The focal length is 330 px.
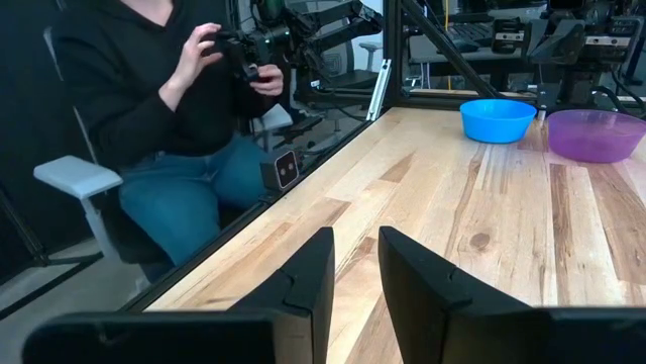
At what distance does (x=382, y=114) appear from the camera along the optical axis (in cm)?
77.3

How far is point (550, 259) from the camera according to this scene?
31.1 cm

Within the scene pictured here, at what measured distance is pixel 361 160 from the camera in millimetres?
549

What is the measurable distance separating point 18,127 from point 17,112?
0.053 meters

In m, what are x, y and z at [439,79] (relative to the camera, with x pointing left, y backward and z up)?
(-0.365, -1.057, 0.335)

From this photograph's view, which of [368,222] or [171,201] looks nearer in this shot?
[368,222]

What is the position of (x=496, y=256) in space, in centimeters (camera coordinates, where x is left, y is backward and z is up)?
(-16.7, -32.1, -7.1)

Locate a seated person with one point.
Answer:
[173, 111]

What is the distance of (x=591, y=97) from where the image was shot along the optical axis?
1.999 ft

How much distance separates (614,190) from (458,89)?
22.74 inches

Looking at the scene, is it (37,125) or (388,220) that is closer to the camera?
(388,220)

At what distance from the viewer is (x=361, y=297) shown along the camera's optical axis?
0.289m

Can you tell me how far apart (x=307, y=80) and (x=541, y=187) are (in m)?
0.668

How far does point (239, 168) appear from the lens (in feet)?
2.492

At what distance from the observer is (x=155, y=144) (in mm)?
617

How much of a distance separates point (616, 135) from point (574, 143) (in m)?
0.046

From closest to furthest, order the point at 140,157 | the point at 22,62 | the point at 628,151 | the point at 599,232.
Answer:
the point at 599,232 → the point at 628,151 → the point at 140,157 → the point at 22,62

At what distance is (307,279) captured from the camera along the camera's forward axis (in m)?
0.069
